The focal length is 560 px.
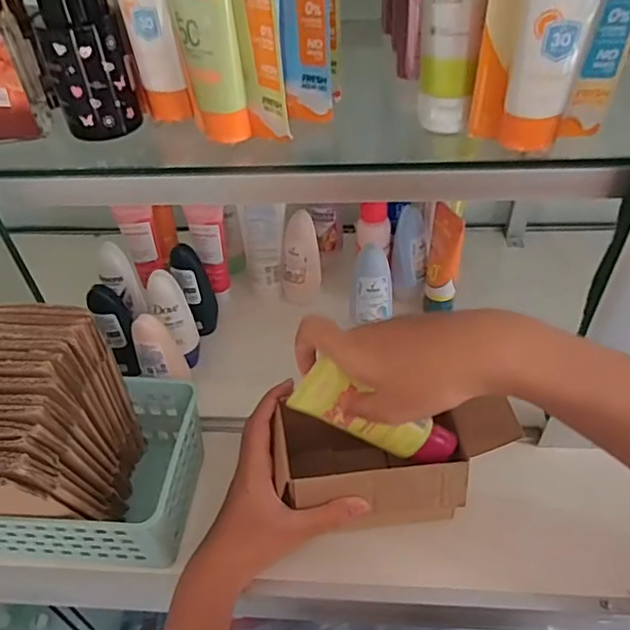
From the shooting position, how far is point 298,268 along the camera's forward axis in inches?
24.33

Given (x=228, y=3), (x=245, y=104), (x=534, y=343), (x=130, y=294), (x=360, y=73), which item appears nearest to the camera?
(x=534, y=343)

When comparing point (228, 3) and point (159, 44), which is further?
point (159, 44)

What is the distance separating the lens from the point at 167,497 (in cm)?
39.8

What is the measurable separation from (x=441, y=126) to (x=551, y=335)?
16.6 cm

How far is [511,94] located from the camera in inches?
13.75

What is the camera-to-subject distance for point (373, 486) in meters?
0.403

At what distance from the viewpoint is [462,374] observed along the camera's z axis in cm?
31.2

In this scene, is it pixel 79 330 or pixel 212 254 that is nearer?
pixel 79 330

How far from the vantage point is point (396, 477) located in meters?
0.403

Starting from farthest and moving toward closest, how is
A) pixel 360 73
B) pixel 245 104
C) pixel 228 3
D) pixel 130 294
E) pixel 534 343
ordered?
pixel 130 294
pixel 360 73
pixel 245 104
pixel 228 3
pixel 534 343

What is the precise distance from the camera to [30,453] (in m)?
0.328

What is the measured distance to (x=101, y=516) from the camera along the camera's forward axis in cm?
40.4

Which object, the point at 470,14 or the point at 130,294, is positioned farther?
the point at 130,294

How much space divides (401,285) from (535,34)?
32.9 cm

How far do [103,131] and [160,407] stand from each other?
21.9 cm

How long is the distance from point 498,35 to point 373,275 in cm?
25.3

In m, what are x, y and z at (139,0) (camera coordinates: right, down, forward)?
(-0.109, -0.190, 0.377)

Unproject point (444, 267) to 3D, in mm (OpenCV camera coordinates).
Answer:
(130, -43, 585)

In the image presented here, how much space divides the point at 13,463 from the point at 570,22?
386mm

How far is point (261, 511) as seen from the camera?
39.8 cm

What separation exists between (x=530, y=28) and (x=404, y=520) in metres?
0.320

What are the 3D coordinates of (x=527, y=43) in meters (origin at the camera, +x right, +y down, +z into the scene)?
(0.113, -0.141, 0.328)
